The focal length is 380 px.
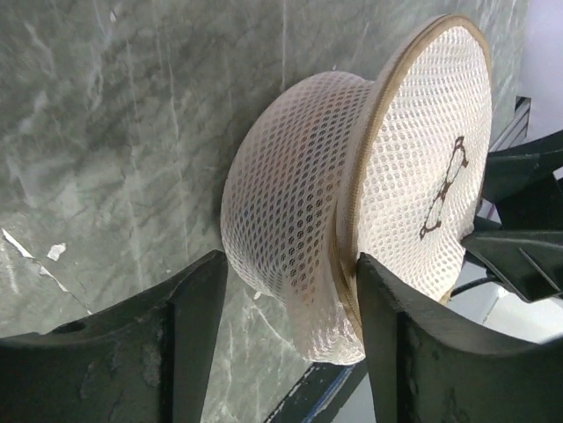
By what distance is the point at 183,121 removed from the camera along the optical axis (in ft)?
0.65

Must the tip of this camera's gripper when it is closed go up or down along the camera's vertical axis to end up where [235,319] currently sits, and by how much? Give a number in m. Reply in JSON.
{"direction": "down", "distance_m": 0.059}

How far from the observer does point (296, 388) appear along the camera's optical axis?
0.36 metres

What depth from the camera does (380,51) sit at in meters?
0.29

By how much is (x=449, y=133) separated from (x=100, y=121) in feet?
0.53

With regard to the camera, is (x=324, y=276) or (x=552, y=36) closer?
(x=324, y=276)

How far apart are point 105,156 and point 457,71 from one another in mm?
170

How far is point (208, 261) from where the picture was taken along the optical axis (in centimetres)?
12.8

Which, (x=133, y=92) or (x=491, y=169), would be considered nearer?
(x=133, y=92)

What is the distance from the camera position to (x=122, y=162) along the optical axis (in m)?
0.18

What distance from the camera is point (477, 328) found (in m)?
0.07

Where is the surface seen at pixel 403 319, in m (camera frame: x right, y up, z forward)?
(0.027, -0.023, 0.081)

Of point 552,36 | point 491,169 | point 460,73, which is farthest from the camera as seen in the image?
point 552,36

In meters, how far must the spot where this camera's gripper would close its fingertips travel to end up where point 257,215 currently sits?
0.05

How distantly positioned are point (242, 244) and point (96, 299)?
0.08m

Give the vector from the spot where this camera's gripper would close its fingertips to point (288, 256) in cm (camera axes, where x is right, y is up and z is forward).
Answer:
(0.0, -0.2, 2.5)

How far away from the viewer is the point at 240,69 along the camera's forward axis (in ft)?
0.70

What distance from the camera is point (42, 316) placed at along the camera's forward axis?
0.18m

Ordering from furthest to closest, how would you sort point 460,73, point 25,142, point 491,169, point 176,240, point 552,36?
point 552,36 → point 491,169 → point 176,240 → point 460,73 → point 25,142

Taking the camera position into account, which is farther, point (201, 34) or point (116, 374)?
point (201, 34)

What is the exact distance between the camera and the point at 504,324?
976 mm

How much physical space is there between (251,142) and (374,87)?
3.22 inches

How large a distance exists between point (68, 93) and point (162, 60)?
0.146 feet

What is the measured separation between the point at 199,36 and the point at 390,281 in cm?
15.4

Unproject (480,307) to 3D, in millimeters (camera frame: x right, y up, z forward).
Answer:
(460, -222, 842)

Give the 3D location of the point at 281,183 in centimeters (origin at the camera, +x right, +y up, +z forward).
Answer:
(0.1, 1.3, 18.4)

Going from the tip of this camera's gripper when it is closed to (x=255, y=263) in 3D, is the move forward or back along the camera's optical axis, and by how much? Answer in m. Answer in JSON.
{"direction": "forward", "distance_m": 0.048}
